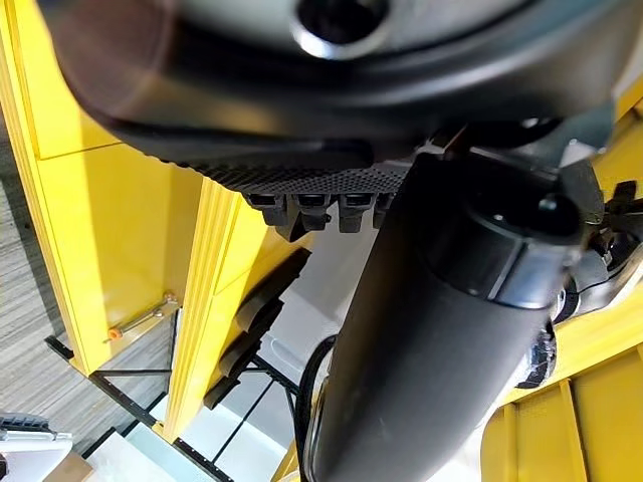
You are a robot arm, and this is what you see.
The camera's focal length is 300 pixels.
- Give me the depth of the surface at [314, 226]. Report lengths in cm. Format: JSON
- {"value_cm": 16.6}
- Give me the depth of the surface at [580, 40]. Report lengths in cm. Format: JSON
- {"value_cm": 3.7}
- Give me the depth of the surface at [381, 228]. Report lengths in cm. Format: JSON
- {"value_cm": 6.0}
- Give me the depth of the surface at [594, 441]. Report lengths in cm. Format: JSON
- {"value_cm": 53.6}
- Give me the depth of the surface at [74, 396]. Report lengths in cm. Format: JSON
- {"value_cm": 125.9}
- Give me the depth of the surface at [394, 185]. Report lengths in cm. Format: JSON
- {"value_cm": 8.8}
